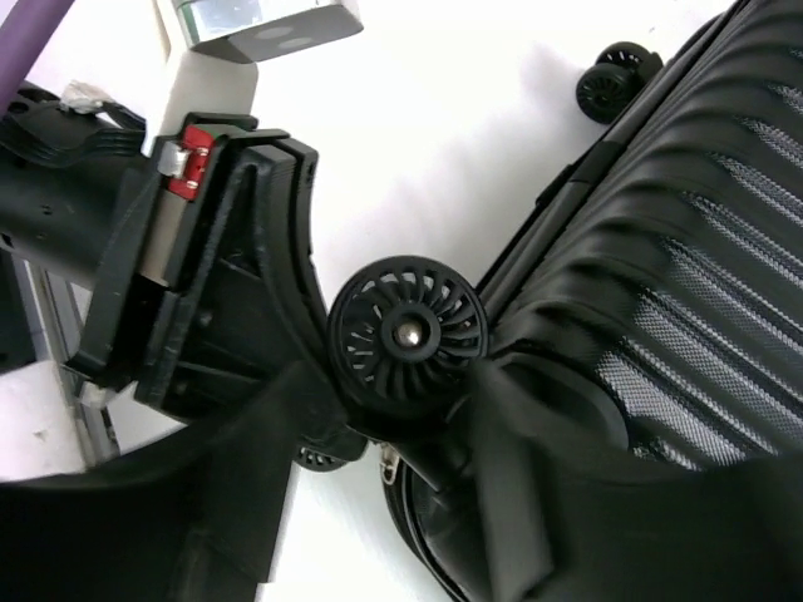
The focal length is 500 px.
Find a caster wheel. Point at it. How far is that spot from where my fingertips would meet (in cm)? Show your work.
Where the fingertips would meet: at (386, 369), depth: about 14.9 cm
Caster wheel: at (408, 322), depth: about 16.3 cm
Ahead = object depth - fingertip depth = 16.3 - 14.9 = 1.4 cm
Right of the fingertips: about 0.7 cm
Down from the fingertips: about -1.3 cm
Straight-line distance = sqrt(ahead^2 + right^2 + down^2) = sqrt(1.4^2 + 0.7^2 + (-1.3)^2) = 2.0 cm
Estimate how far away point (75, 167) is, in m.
0.155
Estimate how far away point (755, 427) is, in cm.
15.2
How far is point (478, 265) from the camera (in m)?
0.374
